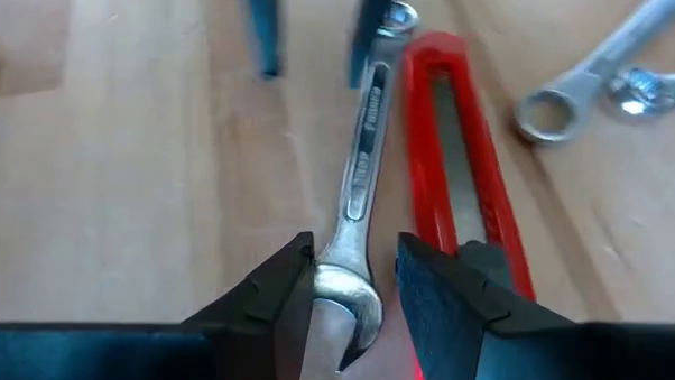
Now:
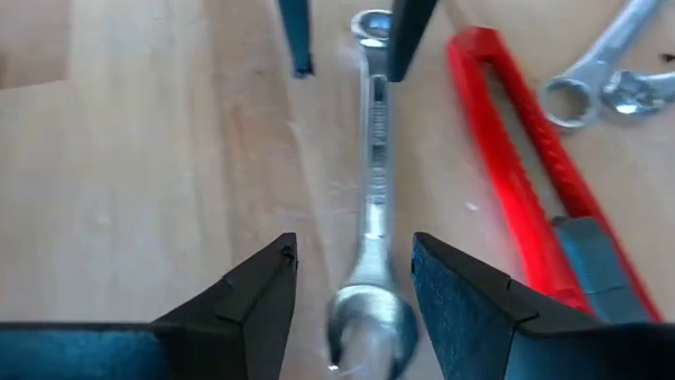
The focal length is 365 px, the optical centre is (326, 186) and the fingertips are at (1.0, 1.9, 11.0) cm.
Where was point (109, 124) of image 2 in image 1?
[102, 132]
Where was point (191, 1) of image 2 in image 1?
[191, 7]
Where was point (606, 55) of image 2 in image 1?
[599, 67]
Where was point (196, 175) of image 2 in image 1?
[189, 182]
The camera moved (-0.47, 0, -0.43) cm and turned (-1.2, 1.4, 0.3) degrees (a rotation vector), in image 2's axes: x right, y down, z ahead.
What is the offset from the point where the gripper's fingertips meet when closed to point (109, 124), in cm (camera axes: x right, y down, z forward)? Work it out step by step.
Same point in image 1: (102, 132)
Lens distortion: small
Without the rotation = (102, 132) rotated by (1.2, -1.4, -0.3) degrees = (88, 124)
Shift in x = 88 - 109 = -21 px
Pixels from centre = 88 - 326 = -238 px
Depth = (focal length * move right - pixels from centre * move ahead) / shift = (365 * (-0.47) - (-238) * (-0.43)) / (-21) = (-171.55 - 102.34) / (-21) = -273.89 / (-21) = 13.0 cm
Right of the camera = (x - centre x) * depth / focal length = (109 - 326) * 13.0 / 365 = -7.7 cm
Down from the camera = (y - centre y) * depth / focal length = (124 - 186) * 13.0 / 365 = -2.2 cm
Offset = (right, down, depth) - fingertips = (-7.7, -2.2, 13.0) - (1.0, 1.9, 11.0) = (-8.7, -4.1, 2.0) cm
Between the fingers? no
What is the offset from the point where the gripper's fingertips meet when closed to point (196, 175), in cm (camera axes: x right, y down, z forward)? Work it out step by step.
Same point in image 1: (189, 182)
Lens distortion: small
Without the rotation = (189, 182) rotated by (1.2, -1.4, -0.3) degrees = (179, 175)
Shift in x = 179 - 196 = -17 px
Pixels from centre = 179 - 326 = -147 px
Depth = (focal length * move right - pixels from centre * move ahead) / shift = (365 * (-0.47) - (-147) * (-0.43)) / (-17) = (-171.55 - 63.21) / (-17) = -234.76 / (-17) = 13.8 cm
Right of the camera = (x - centre x) * depth / focal length = (196 - 326) * 13.8 / 365 = -4.9 cm
Down from the camera = (y - centre y) * depth / focal length = (175 - 186) * 13.8 / 365 = -0.4 cm
Offset = (right, down, depth) - fingertips = (-4.9, -0.4, 13.8) - (1.0, 1.9, 11.0) = (-5.9, -2.3, 2.8) cm
Between the fingers? no
